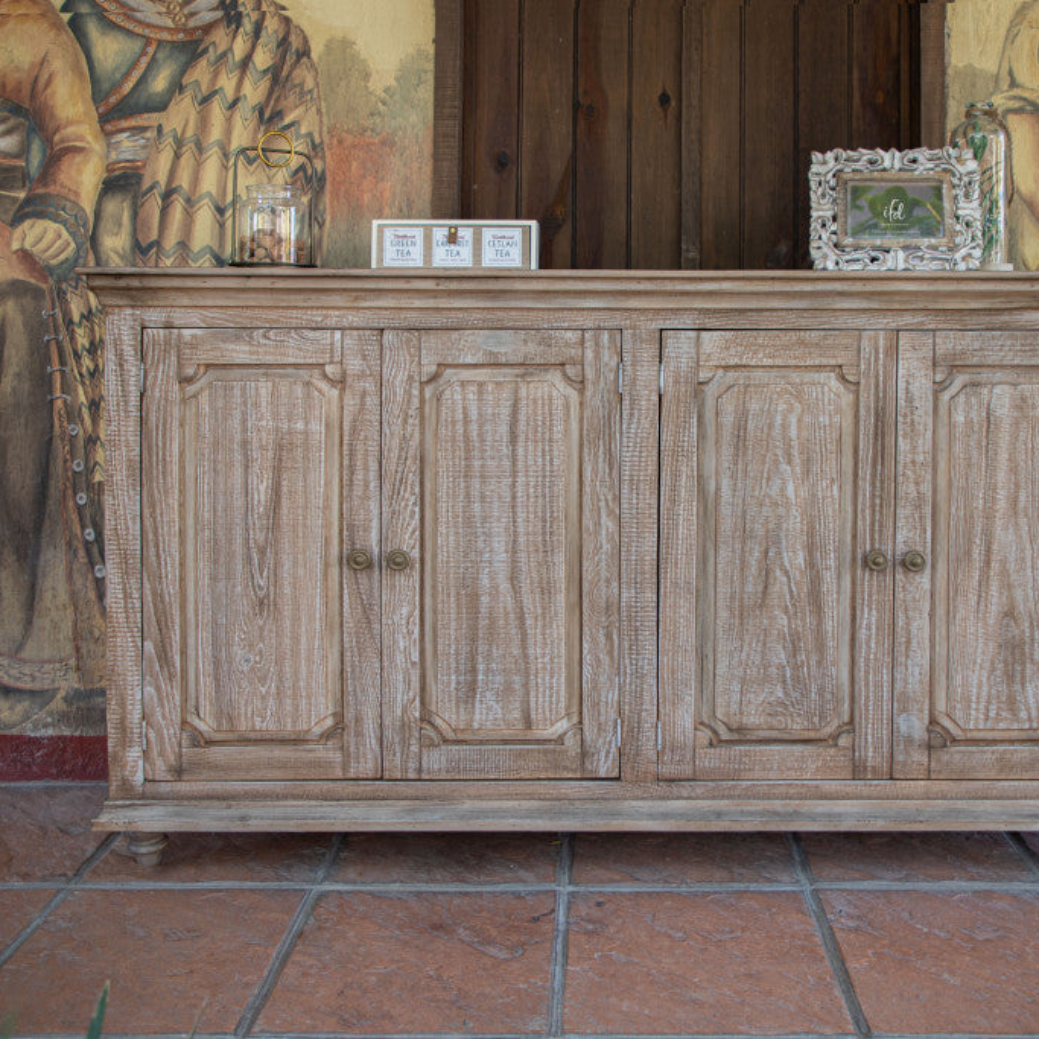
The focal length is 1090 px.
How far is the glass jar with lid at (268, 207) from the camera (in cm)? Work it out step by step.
Opposite edges: (272, 130), (271, 266)
Physical span: about 35.3 cm
Apparent span = sqrt((272 - 271)^2 + (266 - 130)^2) = 136 px
Depth = focal length * physical span / apparent span = 1090 * 35.3 / 136 = 282.9 cm
